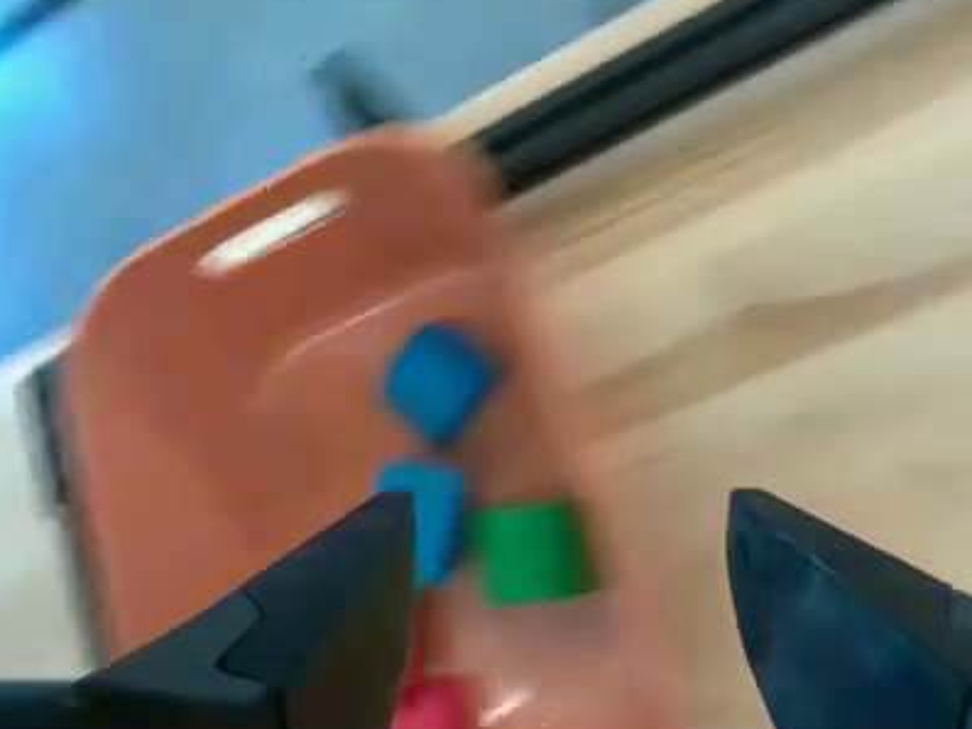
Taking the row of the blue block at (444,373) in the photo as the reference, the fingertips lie below it.
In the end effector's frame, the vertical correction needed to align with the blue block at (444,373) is 3.1 centimeters down.
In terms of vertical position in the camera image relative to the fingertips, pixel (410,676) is further down.
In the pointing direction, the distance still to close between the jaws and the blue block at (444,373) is 15.9 centimeters.
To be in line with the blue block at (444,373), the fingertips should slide 3.2 centimeters left.
